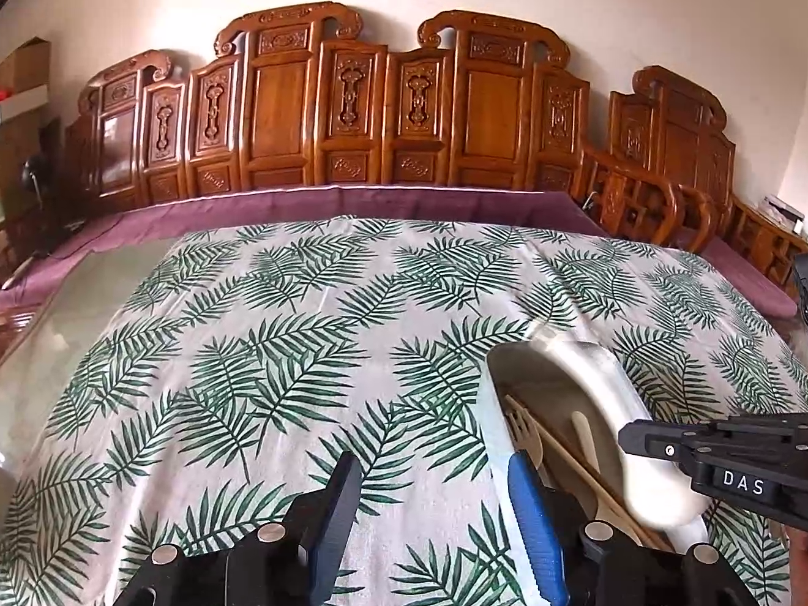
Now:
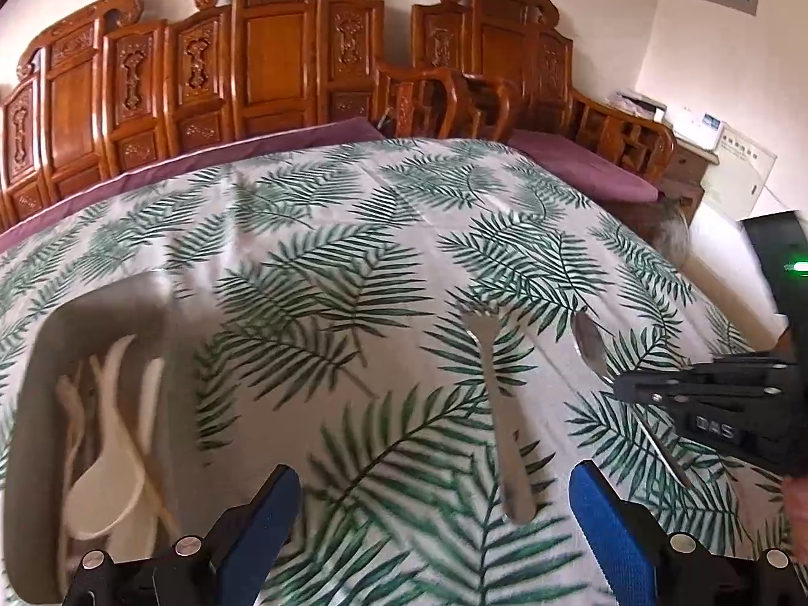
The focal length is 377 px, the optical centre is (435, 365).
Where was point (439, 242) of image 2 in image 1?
[710, 358]
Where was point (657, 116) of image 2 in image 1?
[797, 227]
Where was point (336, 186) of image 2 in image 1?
[624, 285]
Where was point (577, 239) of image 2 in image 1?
[774, 366]
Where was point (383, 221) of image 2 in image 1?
[672, 331]
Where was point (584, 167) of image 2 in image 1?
[747, 280]
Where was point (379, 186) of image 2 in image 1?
[654, 294]
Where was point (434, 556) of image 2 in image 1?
[747, 551]
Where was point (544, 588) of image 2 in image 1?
[782, 572]
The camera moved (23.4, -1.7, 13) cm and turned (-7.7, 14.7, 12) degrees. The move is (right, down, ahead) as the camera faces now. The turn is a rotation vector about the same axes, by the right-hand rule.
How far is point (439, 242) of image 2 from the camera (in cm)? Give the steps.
In image 1: (710, 358)
Lens distortion: too large to triangulate
Depth ~ 34.5 cm
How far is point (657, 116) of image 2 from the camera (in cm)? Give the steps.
In image 1: (797, 227)
Lens distortion: too large to triangulate
Depth ~ 121.2 cm
